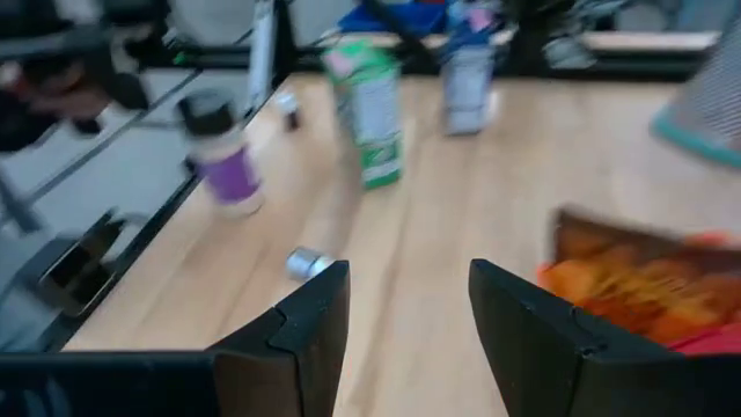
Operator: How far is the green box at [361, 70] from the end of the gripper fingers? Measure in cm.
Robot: 23.9 centimeters
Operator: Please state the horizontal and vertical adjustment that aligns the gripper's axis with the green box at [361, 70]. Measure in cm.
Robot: 2.0 centimeters to the left and 5.5 centimeters up
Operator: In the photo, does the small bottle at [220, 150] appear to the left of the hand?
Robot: yes
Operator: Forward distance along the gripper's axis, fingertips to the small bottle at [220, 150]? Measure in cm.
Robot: 21.3 centimeters
